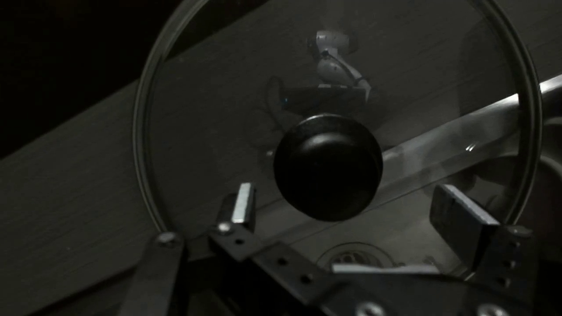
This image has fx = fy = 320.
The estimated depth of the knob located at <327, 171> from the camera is 0.149 metres.
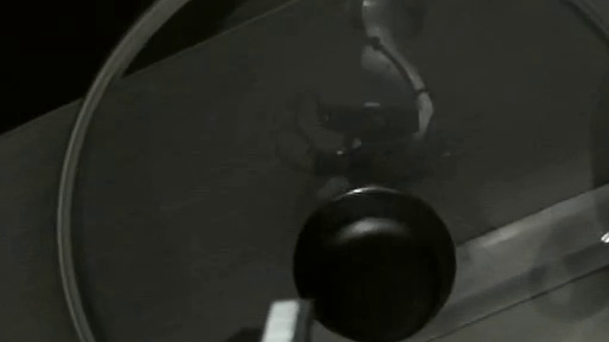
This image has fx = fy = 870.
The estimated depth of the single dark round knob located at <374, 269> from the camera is 0.288 metres.
